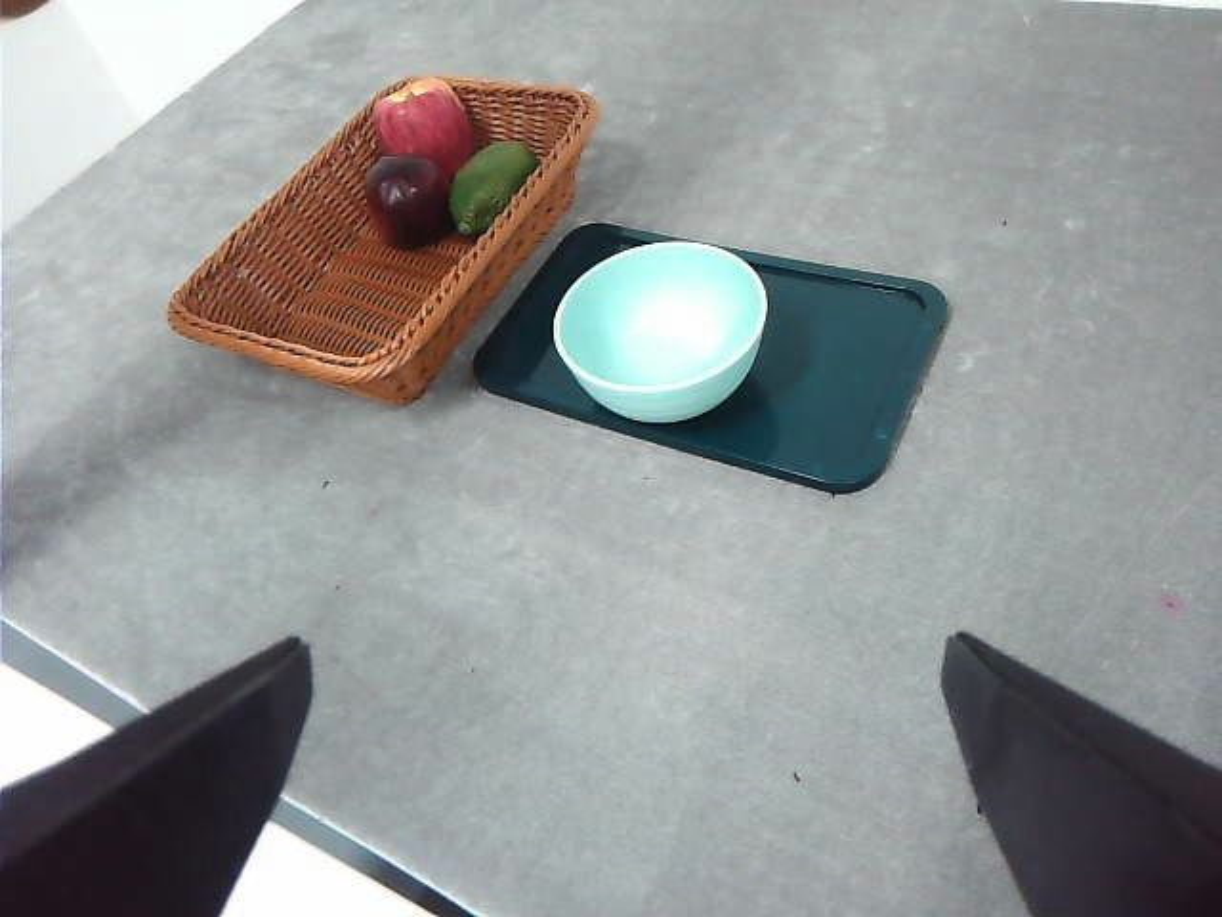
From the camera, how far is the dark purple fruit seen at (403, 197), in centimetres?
About 59.2 centimetres
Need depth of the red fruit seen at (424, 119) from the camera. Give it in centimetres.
About 62.1 centimetres
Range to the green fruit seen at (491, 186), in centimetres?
About 58.5 centimetres
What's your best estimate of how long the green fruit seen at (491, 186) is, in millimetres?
About 75 millimetres
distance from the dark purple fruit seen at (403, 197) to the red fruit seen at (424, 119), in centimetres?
About 7.1 centimetres
